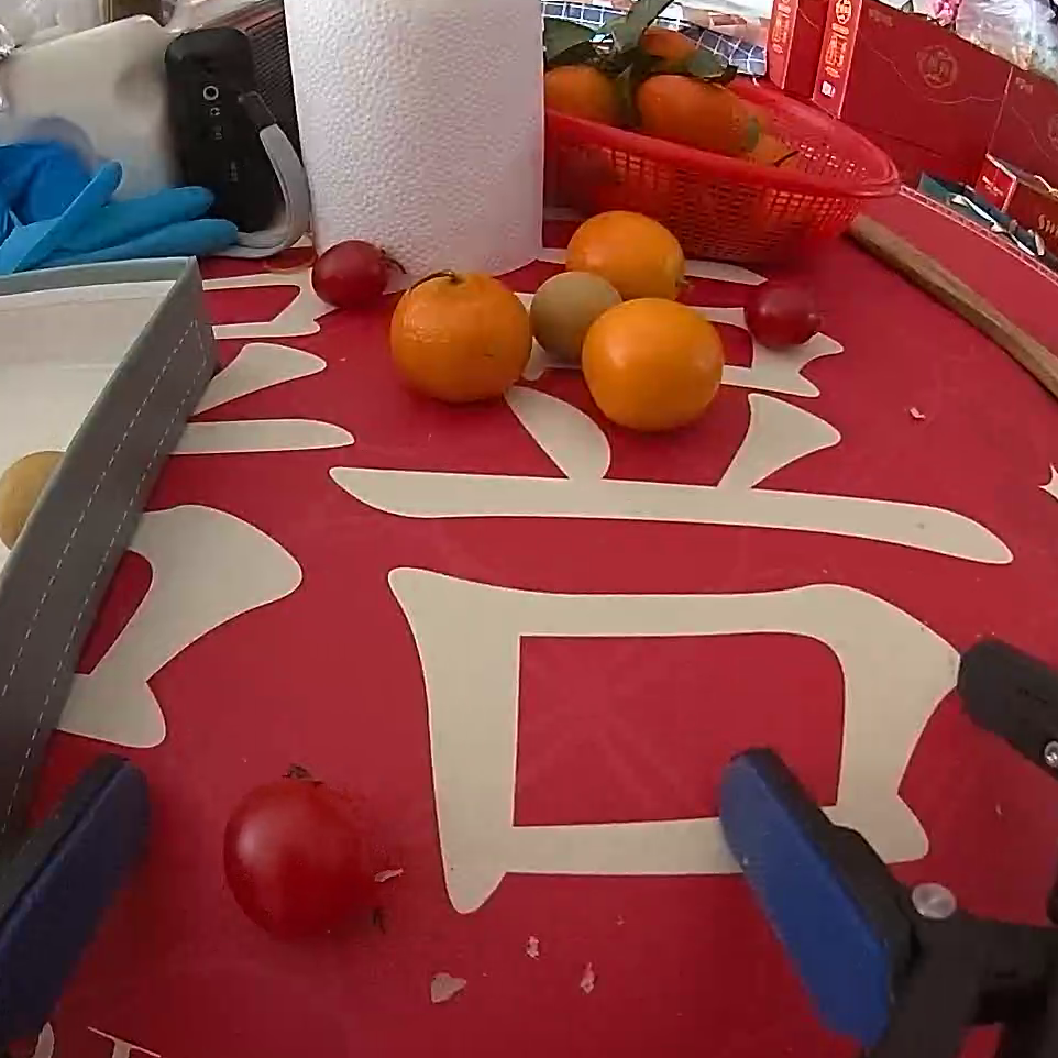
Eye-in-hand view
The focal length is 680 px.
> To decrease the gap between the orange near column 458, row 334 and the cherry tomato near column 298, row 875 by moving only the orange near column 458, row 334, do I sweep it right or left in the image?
left
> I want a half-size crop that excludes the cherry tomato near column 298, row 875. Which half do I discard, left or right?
left
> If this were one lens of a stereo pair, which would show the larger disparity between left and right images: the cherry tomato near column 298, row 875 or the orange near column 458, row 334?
the cherry tomato
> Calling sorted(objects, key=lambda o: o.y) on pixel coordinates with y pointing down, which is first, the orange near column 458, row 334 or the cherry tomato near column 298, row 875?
the orange
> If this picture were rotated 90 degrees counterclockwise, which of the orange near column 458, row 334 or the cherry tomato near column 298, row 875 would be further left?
the orange
